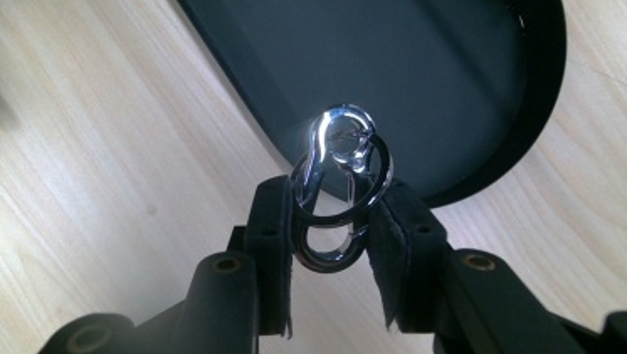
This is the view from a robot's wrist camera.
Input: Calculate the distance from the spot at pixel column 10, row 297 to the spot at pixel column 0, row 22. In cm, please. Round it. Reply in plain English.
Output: Roughly 16 cm in a straight line.
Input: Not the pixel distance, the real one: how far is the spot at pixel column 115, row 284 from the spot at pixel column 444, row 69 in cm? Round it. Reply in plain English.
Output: Estimated: 23 cm.
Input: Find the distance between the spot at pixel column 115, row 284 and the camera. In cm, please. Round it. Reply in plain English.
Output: 21 cm.
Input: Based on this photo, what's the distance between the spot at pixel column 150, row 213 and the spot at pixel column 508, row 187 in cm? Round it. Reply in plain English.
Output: The distance is about 21 cm.
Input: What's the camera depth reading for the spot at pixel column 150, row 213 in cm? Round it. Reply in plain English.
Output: Approximately 21 cm.
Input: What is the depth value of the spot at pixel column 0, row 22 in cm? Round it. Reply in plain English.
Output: The camera is 20 cm from the spot at pixel column 0, row 22.
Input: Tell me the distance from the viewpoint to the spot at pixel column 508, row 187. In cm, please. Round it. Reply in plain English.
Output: About 22 cm.
